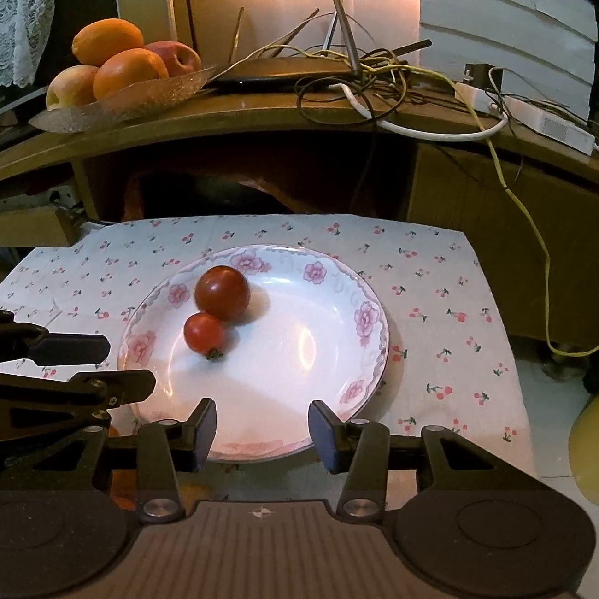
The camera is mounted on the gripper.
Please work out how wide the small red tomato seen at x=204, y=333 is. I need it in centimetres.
The small red tomato seen at x=204, y=333: about 3 cm.
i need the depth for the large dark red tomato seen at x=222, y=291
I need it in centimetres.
Around 24 cm.
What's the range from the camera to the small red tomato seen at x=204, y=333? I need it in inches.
Estimated at 9 in.
